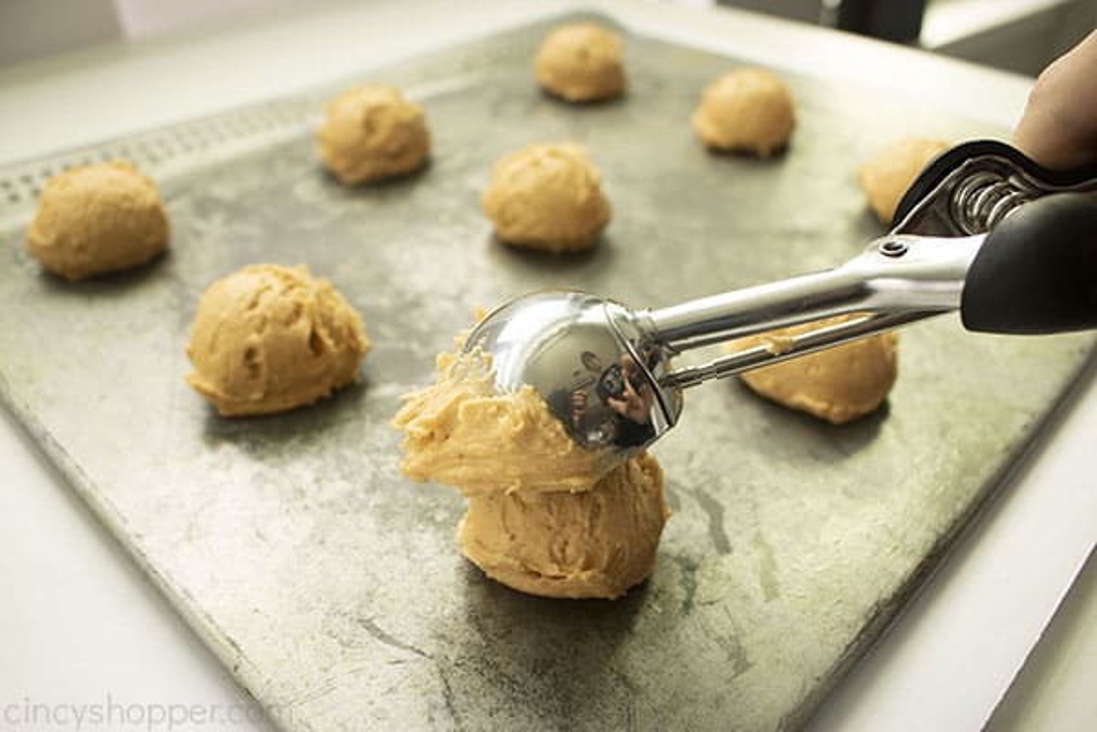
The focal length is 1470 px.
1. How far does the cookie dough ball @ (x=571, y=535) lie from the point of view of this shot? Reply in plain English.
In camera coordinates, the cookie dough ball @ (x=571, y=535) has a depth of 309 mm.
2. Is the spot at pixel (x=284, y=582) set back farther from the camera than the spot at pixel (x=138, y=321)?
no
3. Is the spot at pixel (x=721, y=540) out past 810 mm from the camera?
no
4. From the camera, how far is the metal spring mechanism? Reply in plain English.
The z-distance from the camera to the metal spring mechanism is 295 mm.
5. How far back from the lens is the spot at pixel (x=584, y=544)? Reply in plain English.
The estimated depth of the spot at pixel (x=584, y=544) from the camera is 307 mm.
6. How far would I have to move to get from the cookie dough ball @ (x=571, y=535) to the metal spring mechanism @ (x=988, y=200) in a straight line? Reply in plain English.
The Euclidean distance from the cookie dough ball @ (x=571, y=535) to the metal spring mechanism @ (x=988, y=200) measures 109 mm.
7. Distance, the spot at pixel (x=284, y=582) to the spot at pixel (x=138, y=321)? Reply in plain English.
A straight line from the spot at pixel (x=284, y=582) to the spot at pixel (x=138, y=321) would be 116 mm long.
